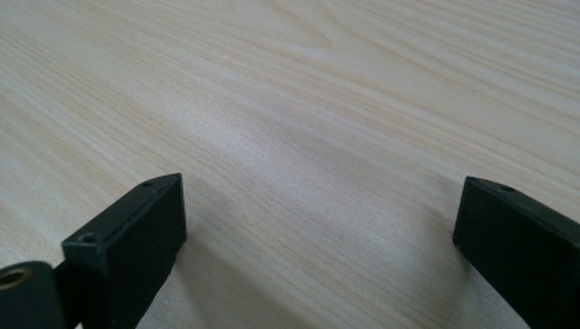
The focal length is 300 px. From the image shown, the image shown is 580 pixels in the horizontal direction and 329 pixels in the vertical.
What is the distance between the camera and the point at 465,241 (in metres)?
0.088

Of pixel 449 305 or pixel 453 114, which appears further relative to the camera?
pixel 453 114

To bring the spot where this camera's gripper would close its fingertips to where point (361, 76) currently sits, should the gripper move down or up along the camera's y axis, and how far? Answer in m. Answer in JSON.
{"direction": "up", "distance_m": 0.046}

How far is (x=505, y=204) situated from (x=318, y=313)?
59 millimetres

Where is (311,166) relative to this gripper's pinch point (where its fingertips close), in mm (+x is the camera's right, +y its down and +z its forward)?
(-1, -6, 0)

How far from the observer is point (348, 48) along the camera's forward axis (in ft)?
0.462

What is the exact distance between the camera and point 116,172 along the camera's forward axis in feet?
0.366

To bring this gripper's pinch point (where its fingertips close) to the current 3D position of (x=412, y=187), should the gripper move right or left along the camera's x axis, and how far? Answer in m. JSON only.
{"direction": "right", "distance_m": 0.036}

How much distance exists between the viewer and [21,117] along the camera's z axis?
0.403 feet

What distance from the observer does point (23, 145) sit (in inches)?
4.59

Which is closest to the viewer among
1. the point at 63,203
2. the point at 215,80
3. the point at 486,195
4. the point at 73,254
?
the point at 73,254

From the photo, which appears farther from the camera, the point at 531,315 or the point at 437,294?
the point at 437,294

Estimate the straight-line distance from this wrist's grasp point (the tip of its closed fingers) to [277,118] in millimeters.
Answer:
31

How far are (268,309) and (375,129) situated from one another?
77mm

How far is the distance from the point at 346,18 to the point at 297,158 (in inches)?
3.33

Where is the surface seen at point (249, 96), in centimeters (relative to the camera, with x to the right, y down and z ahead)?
(-1.7, -2.9, 12.8)

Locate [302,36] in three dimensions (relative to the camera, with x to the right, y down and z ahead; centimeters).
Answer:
(0.7, -6.2, 14.4)

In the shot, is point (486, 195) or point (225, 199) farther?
point (225, 199)

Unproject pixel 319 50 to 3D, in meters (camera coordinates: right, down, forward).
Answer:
(0.014, -0.054, 0.140)

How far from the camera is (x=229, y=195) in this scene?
10.7 centimetres

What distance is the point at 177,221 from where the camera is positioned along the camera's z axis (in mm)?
78

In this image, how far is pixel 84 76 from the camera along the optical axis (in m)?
0.133

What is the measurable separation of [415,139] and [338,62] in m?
0.049

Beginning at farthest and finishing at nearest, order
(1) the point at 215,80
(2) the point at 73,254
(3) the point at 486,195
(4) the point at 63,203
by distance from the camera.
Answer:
(1) the point at 215,80, (4) the point at 63,203, (3) the point at 486,195, (2) the point at 73,254

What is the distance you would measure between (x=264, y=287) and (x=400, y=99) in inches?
3.65

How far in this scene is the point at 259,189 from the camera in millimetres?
108
